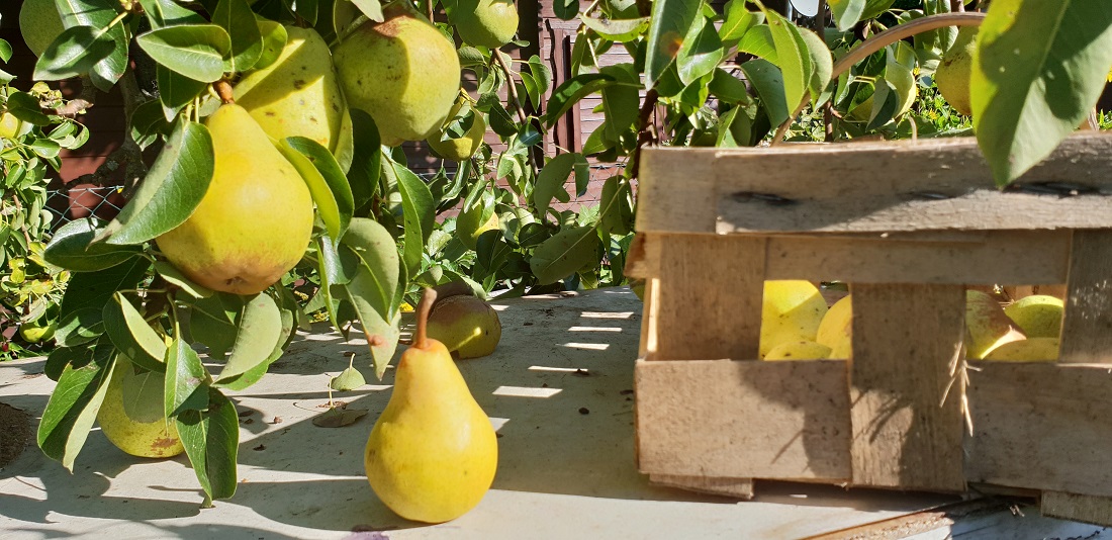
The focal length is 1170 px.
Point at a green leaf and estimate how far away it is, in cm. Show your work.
Position in the image: (168, 187)
Opposite edges: (124, 244), (208, 131)
Span in the image = sqrt((208 - 124)^2 + (244 - 131)^2) = 141 px
Real span: about 6.7 cm
Depth = focal length * real span / span in the image = 1170 * 6.7 / 141 = 55.6 cm
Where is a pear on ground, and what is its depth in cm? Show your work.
Position in the image: (431, 437)
Opposite edges: (426, 289), (433, 521)
Span in the image = sqrt((433 - 426)^2 + (521 - 289)^2) = 232 px
Real span: about 13.4 cm
Depth = focal length * real span / span in the image = 1170 * 13.4 / 232 = 67.6 cm
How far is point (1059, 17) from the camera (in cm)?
42.7
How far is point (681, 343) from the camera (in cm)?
70.2
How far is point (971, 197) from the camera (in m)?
0.647
